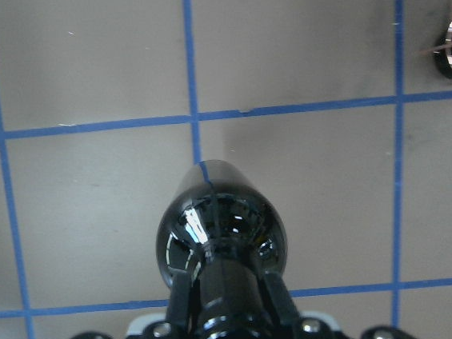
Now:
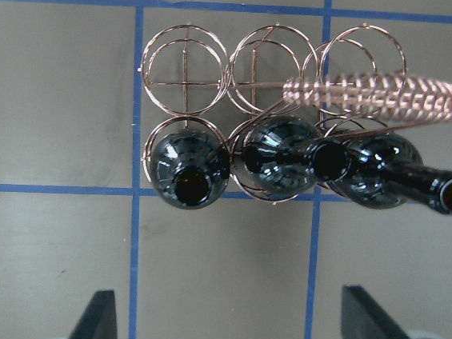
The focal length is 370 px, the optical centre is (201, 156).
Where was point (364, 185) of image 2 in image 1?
out of view
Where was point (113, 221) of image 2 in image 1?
[375, 135]
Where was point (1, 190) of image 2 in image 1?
[255, 114]
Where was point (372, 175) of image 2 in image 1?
out of view
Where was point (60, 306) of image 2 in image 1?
[322, 230]
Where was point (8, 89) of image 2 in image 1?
[257, 1]
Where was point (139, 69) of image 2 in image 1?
out of view
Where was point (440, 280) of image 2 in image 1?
out of view
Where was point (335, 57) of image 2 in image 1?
out of view
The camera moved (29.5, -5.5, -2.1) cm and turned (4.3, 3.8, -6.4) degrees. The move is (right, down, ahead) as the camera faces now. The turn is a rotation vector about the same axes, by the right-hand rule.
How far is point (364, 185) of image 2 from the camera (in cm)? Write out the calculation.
Same point in image 1: out of view, so can't triangulate
Depth ≈ 31.8 cm
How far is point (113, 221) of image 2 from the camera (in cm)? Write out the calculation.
Same point in image 1: (375, 135)
Lens distortion: small
Without the rotation = (375, 135) rotated by (-4.3, -3.8, 6.4) degrees = (346, 181)
Shift in x = 346 − 113 = 233 px
Pixels from centre = 346 − 201 = 145 px
Depth = (focal length × move right − pixels from centre × move ahead) / shift = (370 × 29.5 − 145 × (-2.1)) / 233 = (10915 − (-304.5)) / 233 = 11219.5 / 233 = 48.2 cm
